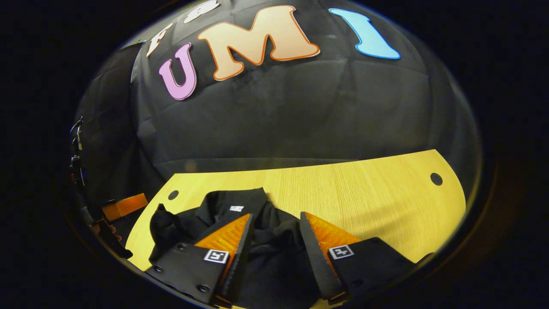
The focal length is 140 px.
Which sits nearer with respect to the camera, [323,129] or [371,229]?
[371,229]

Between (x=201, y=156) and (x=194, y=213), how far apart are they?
1.421ft

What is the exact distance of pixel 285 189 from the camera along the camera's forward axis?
30.7cm

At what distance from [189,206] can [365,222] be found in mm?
409

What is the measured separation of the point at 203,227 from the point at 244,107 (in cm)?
43.7

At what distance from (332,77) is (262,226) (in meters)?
0.480

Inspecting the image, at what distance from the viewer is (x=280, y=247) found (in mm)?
183

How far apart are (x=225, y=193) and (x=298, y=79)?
16.74 inches

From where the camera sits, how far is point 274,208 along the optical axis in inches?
10.20

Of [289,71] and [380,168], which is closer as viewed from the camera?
[380,168]

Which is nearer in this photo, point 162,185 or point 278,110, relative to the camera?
point 278,110

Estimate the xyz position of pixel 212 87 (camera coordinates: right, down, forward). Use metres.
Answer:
(-0.226, -0.345, 0.420)

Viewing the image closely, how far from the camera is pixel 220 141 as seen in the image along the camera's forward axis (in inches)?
22.08

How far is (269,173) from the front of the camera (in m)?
0.375

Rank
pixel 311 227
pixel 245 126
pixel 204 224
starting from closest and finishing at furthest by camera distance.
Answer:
pixel 311 227 < pixel 204 224 < pixel 245 126

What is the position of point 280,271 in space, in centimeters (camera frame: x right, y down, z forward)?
(1.2, 16.4, 14.5)

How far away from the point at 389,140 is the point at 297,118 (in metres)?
0.348

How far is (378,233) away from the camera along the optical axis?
0.160m

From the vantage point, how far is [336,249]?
6.8cm

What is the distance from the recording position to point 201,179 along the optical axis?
43.3 cm

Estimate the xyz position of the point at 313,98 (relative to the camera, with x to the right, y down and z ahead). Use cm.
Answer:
(12.8, -24.3, 38.0)

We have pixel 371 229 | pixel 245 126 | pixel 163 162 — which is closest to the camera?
pixel 371 229

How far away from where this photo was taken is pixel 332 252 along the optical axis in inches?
2.58
